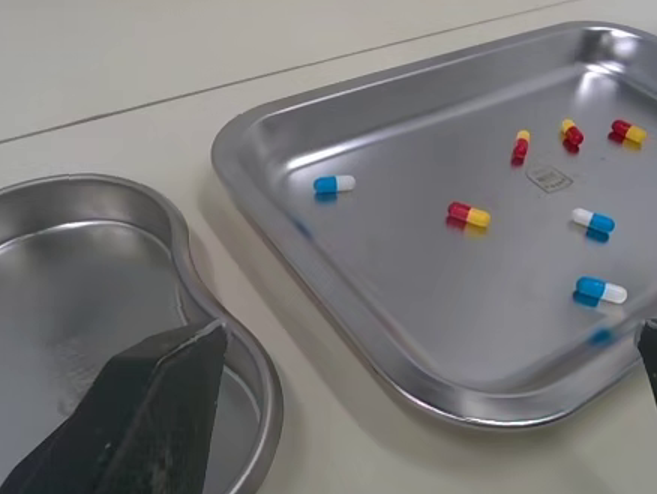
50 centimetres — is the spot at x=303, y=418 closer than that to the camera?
yes
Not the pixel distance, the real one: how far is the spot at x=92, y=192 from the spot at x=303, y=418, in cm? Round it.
14 centimetres
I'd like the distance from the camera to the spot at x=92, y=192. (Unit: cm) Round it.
26 centimetres
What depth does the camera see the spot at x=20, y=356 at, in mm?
219 millimetres
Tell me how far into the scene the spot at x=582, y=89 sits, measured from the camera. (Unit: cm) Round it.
37 centimetres
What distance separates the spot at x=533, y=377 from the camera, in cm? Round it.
21 centimetres
